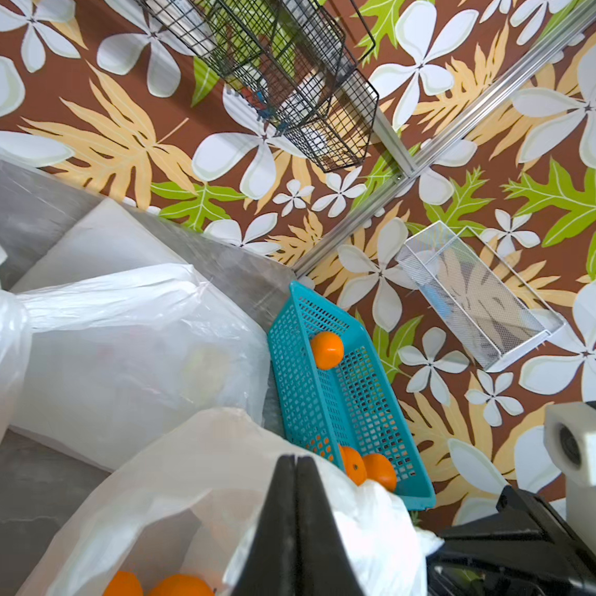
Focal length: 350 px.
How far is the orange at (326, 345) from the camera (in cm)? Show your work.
Actual size ≈ 7.2 cm
Opposite edges: (323, 332), (332, 368)
Size in the image = √((332 - 323)² + (368 - 332)²) = 37 px
Depth = focal length × actual size / size in the image = 350 × 7.2 / 37 = 68.1 cm
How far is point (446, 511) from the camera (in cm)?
69.6
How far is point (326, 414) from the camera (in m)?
0.465
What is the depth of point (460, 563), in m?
0.191
